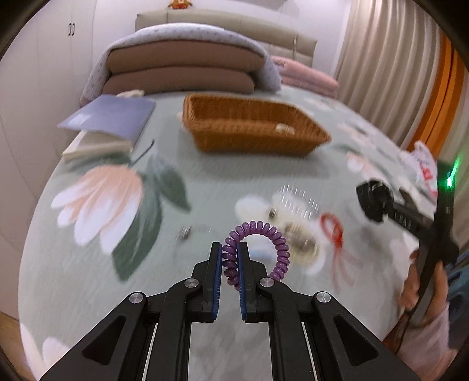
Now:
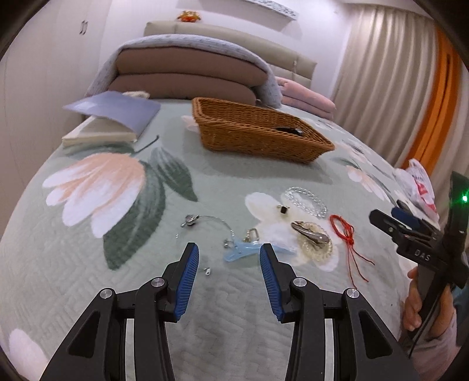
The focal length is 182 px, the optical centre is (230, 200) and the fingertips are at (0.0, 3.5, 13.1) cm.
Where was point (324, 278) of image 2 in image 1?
[306, 283]
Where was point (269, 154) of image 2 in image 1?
[263, 151]
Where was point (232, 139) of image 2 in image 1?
[224, 141]
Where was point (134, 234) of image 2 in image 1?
[137, 246]
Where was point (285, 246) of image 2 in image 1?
[270, 252]
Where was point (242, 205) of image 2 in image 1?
[233, 211]
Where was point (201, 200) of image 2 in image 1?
[194, 208]
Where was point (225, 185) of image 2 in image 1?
[217, 191]
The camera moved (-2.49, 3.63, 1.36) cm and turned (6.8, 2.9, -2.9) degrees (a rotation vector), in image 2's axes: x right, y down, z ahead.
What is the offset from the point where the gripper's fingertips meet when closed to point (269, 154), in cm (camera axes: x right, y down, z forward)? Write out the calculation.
In image 1: (263, 151)
Lens distortion: small
With the camera's turn undone = (263, 151) rotated by (-6.8, -2.9, 2.9) degrees = (255, 175)
Parallax in y = 175 - 154 = 21 px
Pixels from centre = 175 - 200 = -25 px
Depth = (focal length * move down - pixels from centre * move ahead) / parallax = (182 * 3.63 - (-25) * 1.36) / 21 = (660.66 - (-34)) / 21 = 694.66 / 21 = 33.1 cm
Right of the camera: about 7.3 cm
Down from the camera: about -8.7 cm
Offset = (right, down, depth) - fingertips = (7.3, -8.7, 33.1) - (0.0, 3.5, 13.1) = (7.3, -12.2, 20.0) cm
Between the fingers? no
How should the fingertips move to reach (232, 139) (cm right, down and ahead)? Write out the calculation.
In image 1: (224, 141)
Lens distortion: small
With the camera's turn undone = (224, 141) rotated by (-6.8, -2.9, 2.9) degrees = (217, 164)
Parallax in y = 164 - 139 = 25 px
Pixels from centre = 164 - 200 = -36 px
Depth = (focal length * move down - pixels from centre * move ahead) / parallax = (182 * 3.63 - (-36) * 1.36) / 25 = (660.66 - (-48.96)) / 25 = 709.62 / 25 = 28.4 cm
Right of the camera: about 0.3 cm
Down from the camera: about -9.9 cm
Offset = (right, down, depth) - fingertips = (0.3, -9.9, 28.4) - (0.0, 3.5, 13.1) = (0.3, -13.4, 15.3) cm
Between the fingers? no
